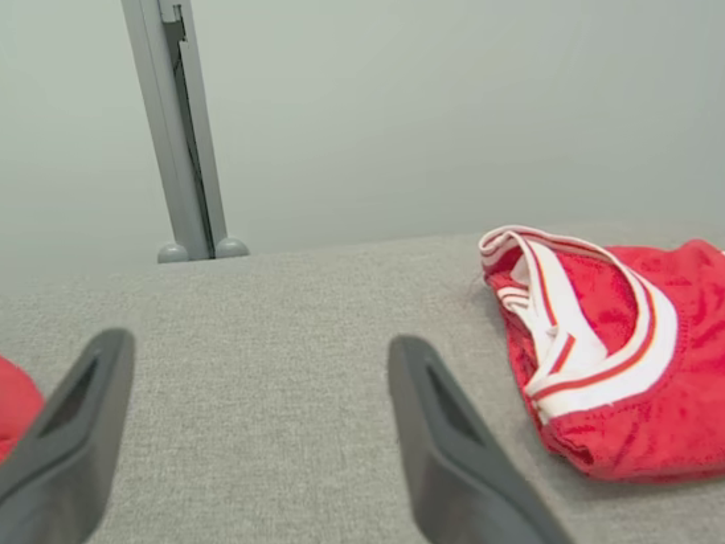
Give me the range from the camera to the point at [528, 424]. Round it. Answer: about 0.29 m
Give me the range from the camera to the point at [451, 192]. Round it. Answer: about 0.75 m
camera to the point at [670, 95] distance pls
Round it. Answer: about 0.72 m
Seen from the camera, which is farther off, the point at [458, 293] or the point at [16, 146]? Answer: the point at [16, 146]
